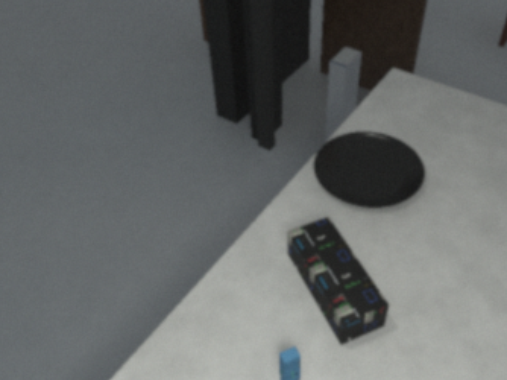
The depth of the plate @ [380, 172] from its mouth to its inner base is 0.017 meters.
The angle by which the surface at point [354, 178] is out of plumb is 90 degrees.
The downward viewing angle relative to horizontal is 45 degrees.
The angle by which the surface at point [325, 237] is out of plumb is 90 degrees.
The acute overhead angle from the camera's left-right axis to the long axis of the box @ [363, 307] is 68 degrees.
